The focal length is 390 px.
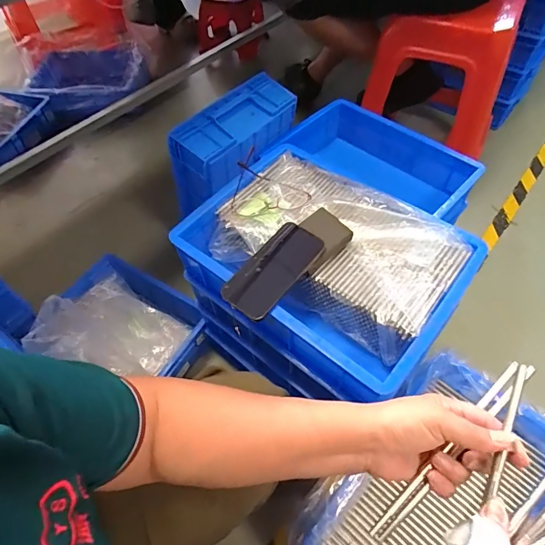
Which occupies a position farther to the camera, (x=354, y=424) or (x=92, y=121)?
(x=92, y=121)

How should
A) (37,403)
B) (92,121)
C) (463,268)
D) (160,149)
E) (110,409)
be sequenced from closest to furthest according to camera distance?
(37,403)
(110,409)
(463,268)
(92,121)
(160,149)

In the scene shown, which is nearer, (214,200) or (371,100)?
(214,200)

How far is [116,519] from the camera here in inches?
14.51

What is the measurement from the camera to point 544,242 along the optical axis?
3.570 feet

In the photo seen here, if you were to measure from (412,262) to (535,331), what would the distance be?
0.645 m

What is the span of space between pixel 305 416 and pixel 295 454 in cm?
3.3

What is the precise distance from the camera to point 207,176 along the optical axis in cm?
82.7

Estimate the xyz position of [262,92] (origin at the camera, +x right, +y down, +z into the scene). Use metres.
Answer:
(-0.022, -0.395, 0.860)

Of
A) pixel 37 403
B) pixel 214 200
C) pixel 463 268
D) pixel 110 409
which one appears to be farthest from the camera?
pixel 214 200

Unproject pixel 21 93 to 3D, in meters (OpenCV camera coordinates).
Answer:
(-0.853, -0.611, 1.337)

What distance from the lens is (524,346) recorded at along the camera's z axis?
1.009 m

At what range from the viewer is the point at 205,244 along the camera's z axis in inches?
26.41

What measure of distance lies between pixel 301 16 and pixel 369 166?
0.446m

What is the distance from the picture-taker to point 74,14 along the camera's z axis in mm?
1449

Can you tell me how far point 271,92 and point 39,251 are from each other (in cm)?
90.8

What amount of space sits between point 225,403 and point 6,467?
7.21 inches

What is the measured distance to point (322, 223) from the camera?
0.616m

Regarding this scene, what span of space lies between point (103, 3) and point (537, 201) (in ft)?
5.224

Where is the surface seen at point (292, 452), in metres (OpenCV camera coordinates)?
(0.017, 0.157, 0.342)

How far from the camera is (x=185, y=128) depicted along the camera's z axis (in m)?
0.790

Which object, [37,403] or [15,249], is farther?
[15,249]

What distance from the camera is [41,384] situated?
23.2 centimetres
